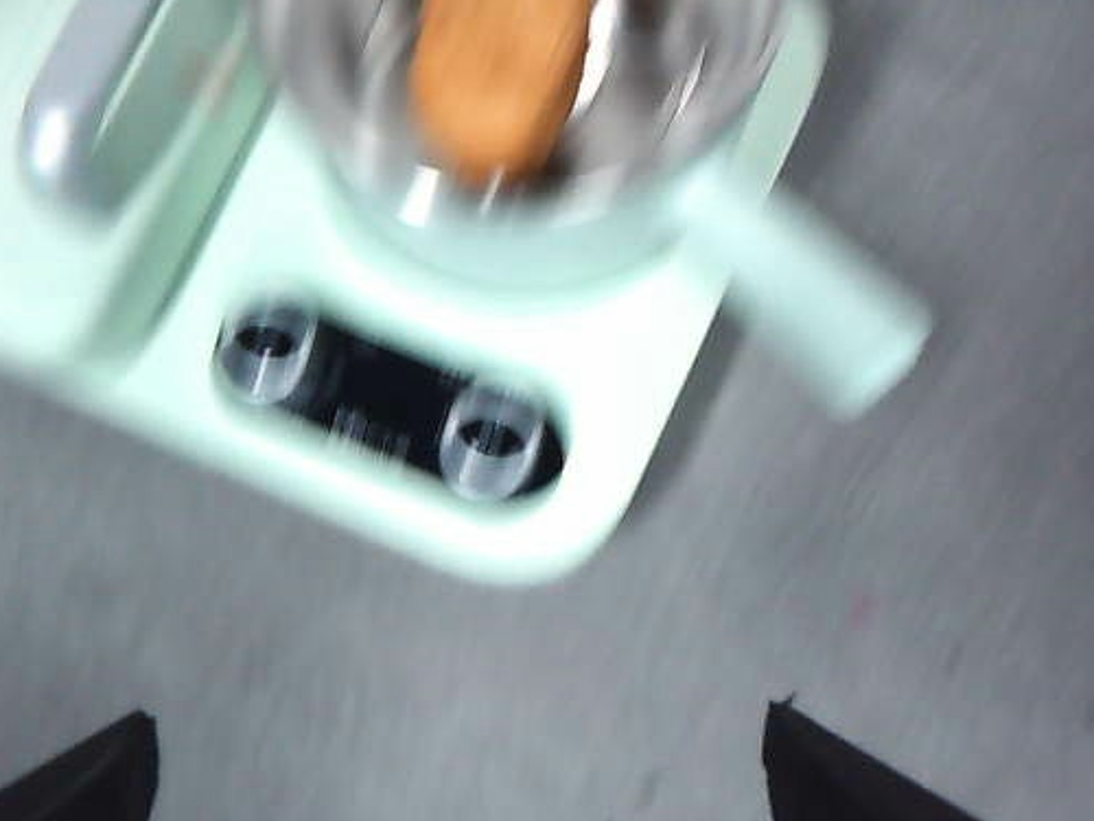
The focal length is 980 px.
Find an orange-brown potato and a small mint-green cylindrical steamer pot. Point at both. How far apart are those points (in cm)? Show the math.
Orange-brown potato: at (502, 47), depth ≈ 28.4 cm
Small mint-green cylindrical steamer pot: at (639, 180), depth ≈ 27.0 cm
Offset across the image ≈ 5.7 cm
Depth offset = 28.4 - 27.0 = 1.4 cm
Distance = sqrt(offset across the image^2 + depth offset^2) = sqrt(5.7^2 + 1.4^2) = 5.9 cm
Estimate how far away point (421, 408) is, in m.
0.352
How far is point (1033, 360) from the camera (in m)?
0.390
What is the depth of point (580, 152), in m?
0.309
